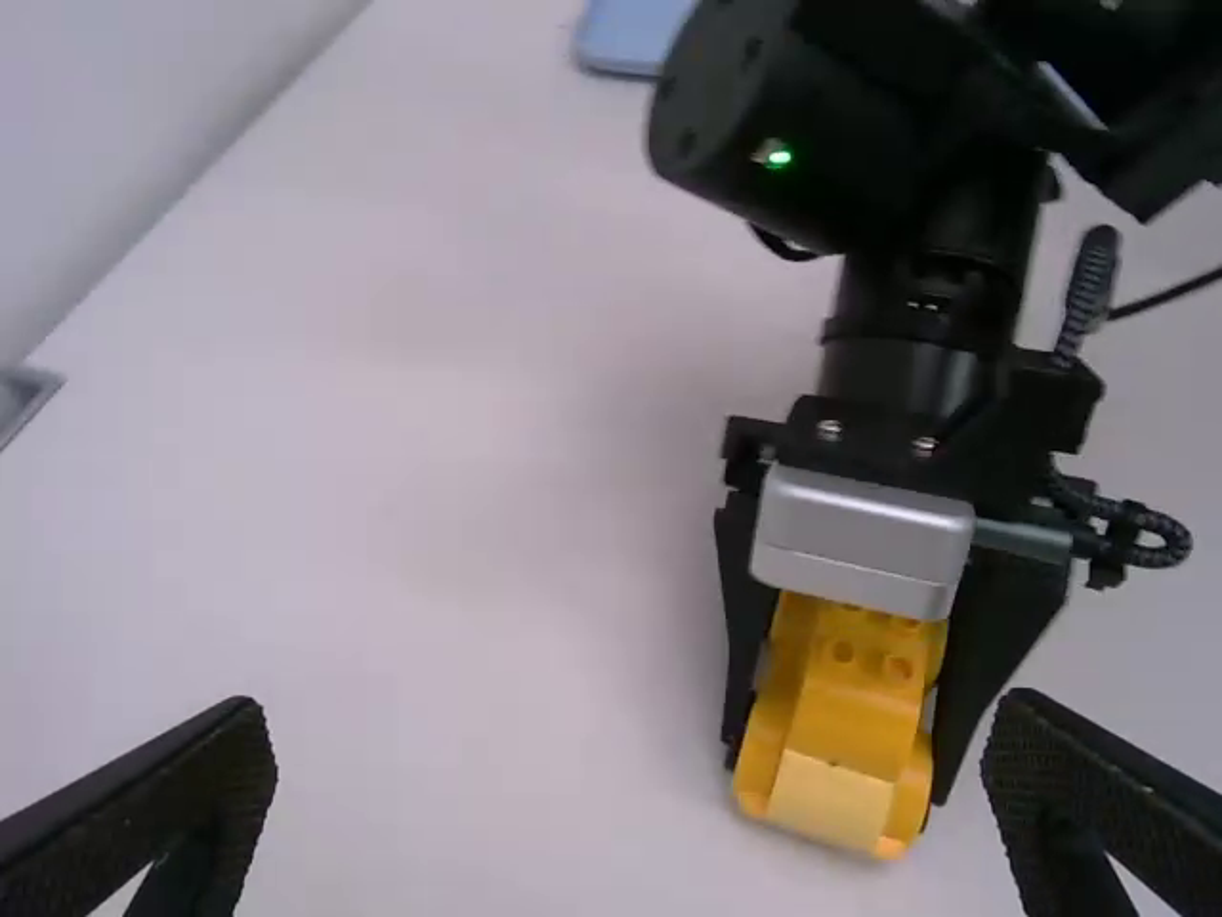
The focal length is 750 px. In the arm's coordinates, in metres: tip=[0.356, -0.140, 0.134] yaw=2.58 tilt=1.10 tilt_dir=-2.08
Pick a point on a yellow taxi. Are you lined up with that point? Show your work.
Yellow taxi: at (839, 711)
Where the gripper would land, going straight down: (683, 902)
Offset right in the picture ≈ 0.049 m
Offset up in the picture ≈ 0.044 m
Picture right, in the arm's axes = (cos(yaw), sin(yaw)) = (cos(2.58), sin(2.58)) = (-0.846, 0.533)
Picture up, in the arm's axes = (-sin(yaw), cos(yaw)) = (-0.533, -0.846)
Move = offset right × picture right + offset up × picture up = 0.049 × (-0.846, 0.533) + 0.044 × (-0.533, -0.846) = (-0.065, -0.011) m
New position = tip + move = (0.356, -0.140) + (-0.065, -0.011) = (0.291, -0.151) m
Length of the move = √((-0.065)² + (-0.011)²) = 0.066 m
Lined up (within 0.02 m)? 0.066 ≥ 0.02, so no
